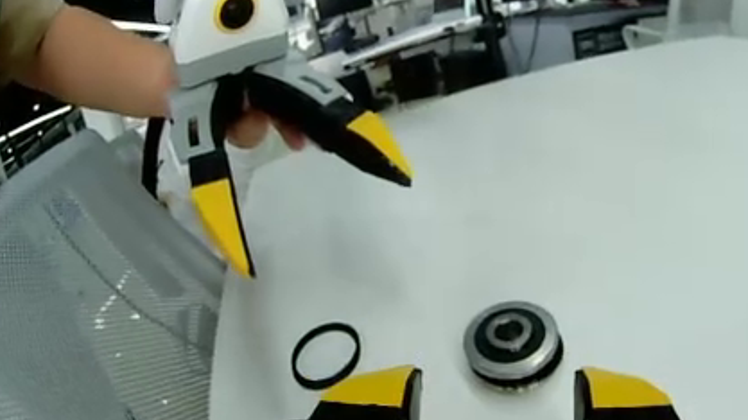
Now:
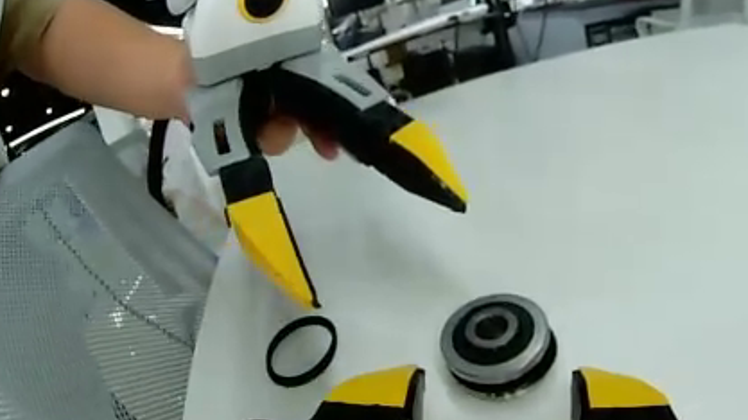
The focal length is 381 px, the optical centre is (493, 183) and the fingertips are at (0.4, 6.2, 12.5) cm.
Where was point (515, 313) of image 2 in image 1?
[529, 318]
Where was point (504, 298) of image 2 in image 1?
[519, 305]
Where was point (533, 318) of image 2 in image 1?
[544, 323]
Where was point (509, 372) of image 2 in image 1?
[524, 370]
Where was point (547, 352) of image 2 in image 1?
[556, 354]
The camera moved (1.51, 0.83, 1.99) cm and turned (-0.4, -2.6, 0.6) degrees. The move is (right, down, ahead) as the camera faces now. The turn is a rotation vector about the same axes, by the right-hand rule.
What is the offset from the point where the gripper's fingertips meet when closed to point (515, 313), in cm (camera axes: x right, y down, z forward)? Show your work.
Same point in image 1: (529, 318)
Lens distortion: small
Corrected for the turn = (529, 318) rotated by (0.4, 2.6, -0.6) degrees = (548, 315)
Disparity in x = 548 - 515 = 33 px
Pixels from centre = 548 - 493 = 55 px
Depth = (focal length * move right - pixels from centre * move ahead) / disparity = (381 * 1.51 - 55 * 1.99) / 33 = (575.31 - 109.45) / 33 = 465.86 / 33 = 14.1 cm
Right of the camera ≈ 0.8 cm
Down from the camera ≈ 5.0 cm
From the fingertips = (right, down, depth) - fingertips = (0.8, 5.0, 14.1) - (0.4, 6.2, 12.5) = (0.4, -1.2, 1.6) cm
Would the fingertips close on that exact spot? no
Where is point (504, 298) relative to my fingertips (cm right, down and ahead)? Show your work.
Same point in image 1: (519, 305)
Lens distortion: small
Corrected for the turn = (519, 305) rotated by (0.4, 2.6, -0.6) degrees = (538, 302)
Disparity in x = 538 - 504 = 34 px
Pixels from centre = 538 - 493 = 45 px
Depth = (focal length * move right - pixels from centre * move ahead) / disparity = (381 * 1.51 - 45 * 1.99) / 34 = (575.31 - 89.55) / 34 = 485.76 / 34 = 14.3 cm
Right of the camera ≈ 0.4 cm
Down from the camera ≈ 4.5 cm
From the fingertips = (right, down, depth) - fingertips = (0.4, 4.5, 14.3) - (0.4, 6.2, 12.5) = (0.0, -1.7, 1.8) cm
Would the fingertips close on that exact spot? no
